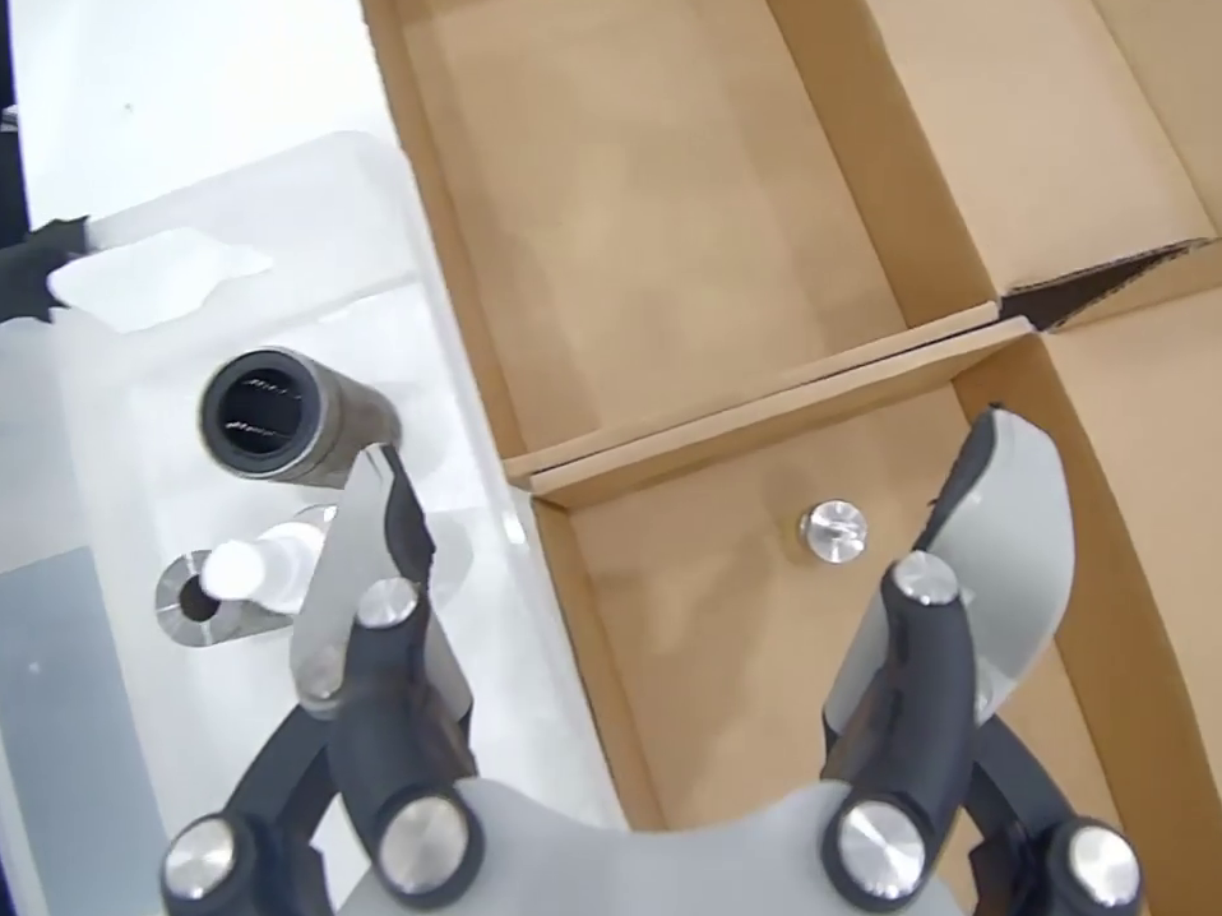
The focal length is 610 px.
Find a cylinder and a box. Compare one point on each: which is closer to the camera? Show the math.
Cylinder: pixel (278, 416), depth ≈ 26.2 cm
Box: pixel (778, 102), depth ≈ 32.5 cm
Compare the depths: 26.2 < 32.5
Closer to the camera: cylinder
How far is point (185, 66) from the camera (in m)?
0.324
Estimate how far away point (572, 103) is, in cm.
32.1
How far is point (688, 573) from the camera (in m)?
0.284
